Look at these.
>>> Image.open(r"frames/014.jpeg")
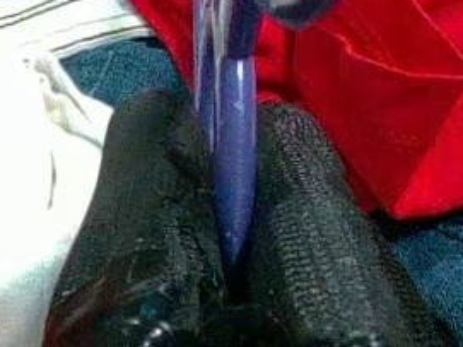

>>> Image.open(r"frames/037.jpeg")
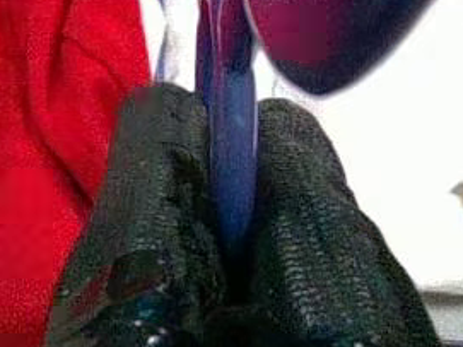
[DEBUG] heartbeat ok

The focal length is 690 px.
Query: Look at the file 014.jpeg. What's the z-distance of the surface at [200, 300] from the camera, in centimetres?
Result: 6.2 centimeters
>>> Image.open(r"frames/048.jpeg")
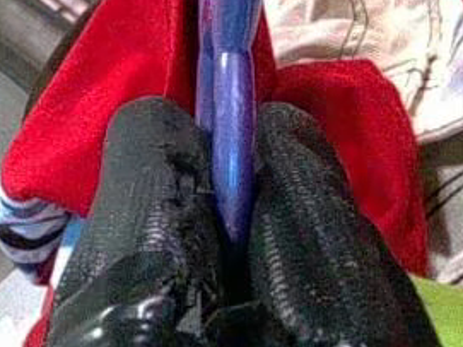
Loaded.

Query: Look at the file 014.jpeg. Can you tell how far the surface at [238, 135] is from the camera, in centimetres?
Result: 7.6 centimeters
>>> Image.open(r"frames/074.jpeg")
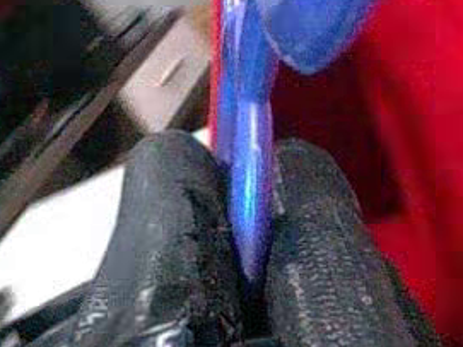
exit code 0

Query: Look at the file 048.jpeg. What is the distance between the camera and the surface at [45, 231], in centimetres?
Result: 23.9 centimeters
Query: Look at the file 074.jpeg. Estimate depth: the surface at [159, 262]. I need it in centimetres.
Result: 6.4 centimeters
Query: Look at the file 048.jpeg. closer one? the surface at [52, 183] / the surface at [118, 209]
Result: The surface at [118, 209]
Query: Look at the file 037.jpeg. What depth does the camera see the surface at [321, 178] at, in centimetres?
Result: 7.4 centimeters
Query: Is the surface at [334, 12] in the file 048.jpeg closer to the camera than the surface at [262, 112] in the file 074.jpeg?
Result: No
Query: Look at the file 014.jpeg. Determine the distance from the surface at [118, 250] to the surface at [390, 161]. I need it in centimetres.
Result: 11.0 centimeters
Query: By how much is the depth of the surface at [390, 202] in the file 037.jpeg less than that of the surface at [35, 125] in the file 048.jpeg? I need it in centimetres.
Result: 4.3 centimeters
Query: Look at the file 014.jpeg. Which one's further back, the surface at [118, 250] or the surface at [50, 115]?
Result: The surface at [50, 115]
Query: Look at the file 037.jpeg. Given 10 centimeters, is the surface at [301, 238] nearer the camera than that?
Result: Yes
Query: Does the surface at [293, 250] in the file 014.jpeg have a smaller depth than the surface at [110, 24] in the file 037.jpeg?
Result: Yes
